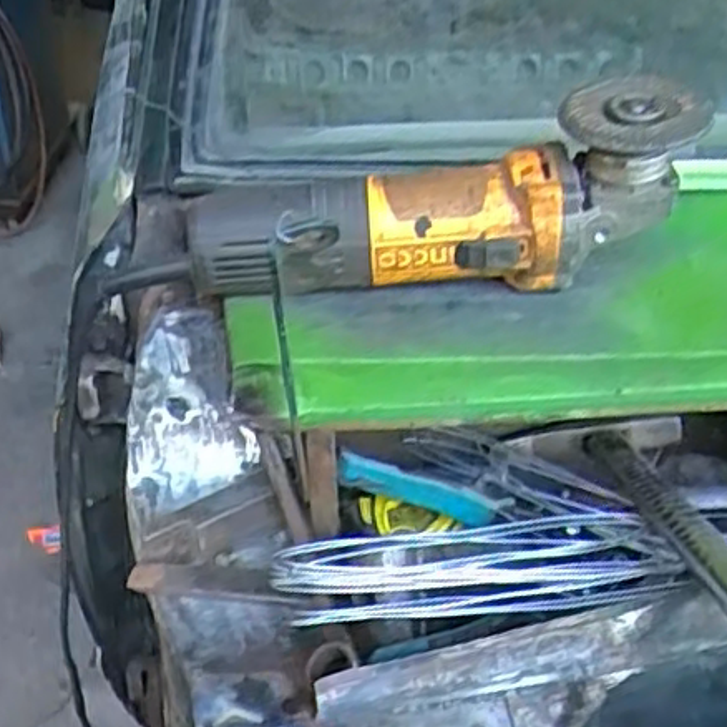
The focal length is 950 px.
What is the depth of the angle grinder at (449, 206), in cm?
53.5
